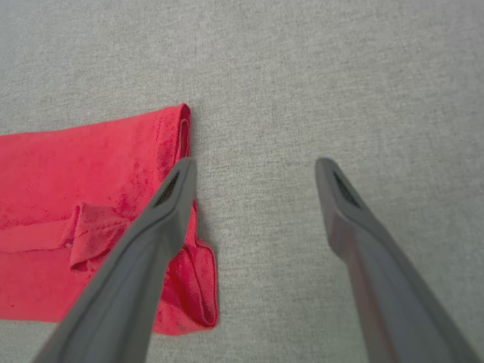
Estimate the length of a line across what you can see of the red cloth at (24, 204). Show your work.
True size ≈ 13.0 cm
Opposite edges: (15, 134), (39, 320)
Size in pixels = √((39 - 15)² + (320 - 134)²) = 188 px
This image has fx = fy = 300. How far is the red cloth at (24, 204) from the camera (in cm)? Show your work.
Depth = focal length × true size / size in pixels = 300 × 13.0 / 188 = 20.7 cm
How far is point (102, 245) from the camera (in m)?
0.156
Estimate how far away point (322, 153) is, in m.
0.173
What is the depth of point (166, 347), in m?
0.170
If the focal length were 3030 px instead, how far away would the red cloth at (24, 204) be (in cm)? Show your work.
Depth = focal length × true size / size in pixels = 3030 × 13.0 / 188 = 209.5 cm
